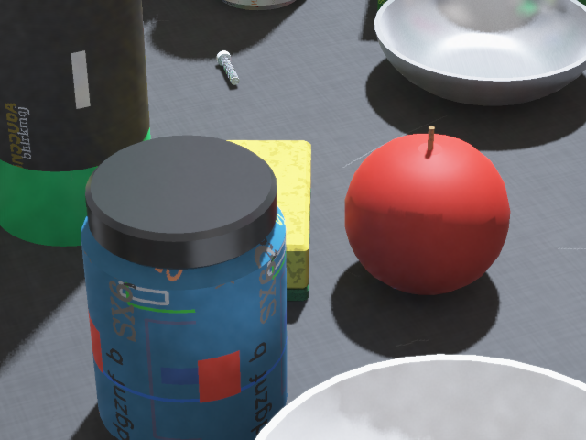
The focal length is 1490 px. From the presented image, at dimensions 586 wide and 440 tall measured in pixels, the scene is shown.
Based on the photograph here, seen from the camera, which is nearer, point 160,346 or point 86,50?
point 160,346

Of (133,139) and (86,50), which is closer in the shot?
(86,50)

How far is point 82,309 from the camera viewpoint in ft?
2.086

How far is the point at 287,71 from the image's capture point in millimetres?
810

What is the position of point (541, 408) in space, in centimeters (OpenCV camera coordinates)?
(8.9, 6.7, 53.4)

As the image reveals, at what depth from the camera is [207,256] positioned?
0.503 m

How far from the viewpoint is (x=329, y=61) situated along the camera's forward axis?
2.686ft

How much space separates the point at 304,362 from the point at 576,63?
0.792 ft

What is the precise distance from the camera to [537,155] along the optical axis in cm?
73.7

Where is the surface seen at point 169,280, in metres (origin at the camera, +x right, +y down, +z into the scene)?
(-0.042, 0.021, 0.506)

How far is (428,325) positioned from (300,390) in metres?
0.068

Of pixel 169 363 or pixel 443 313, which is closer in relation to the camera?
pixel 169 363

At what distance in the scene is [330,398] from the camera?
52.8 centimetres

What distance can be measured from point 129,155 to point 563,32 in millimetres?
350

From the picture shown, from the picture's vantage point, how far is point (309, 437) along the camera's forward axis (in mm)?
522

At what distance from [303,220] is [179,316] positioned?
0.456ft

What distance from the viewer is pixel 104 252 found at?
51.7cm

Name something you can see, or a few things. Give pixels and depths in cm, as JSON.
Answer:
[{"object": "bolt", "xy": [228, 67], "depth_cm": 80.1}, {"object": "bowl", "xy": [485, 47], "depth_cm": 82.4}]
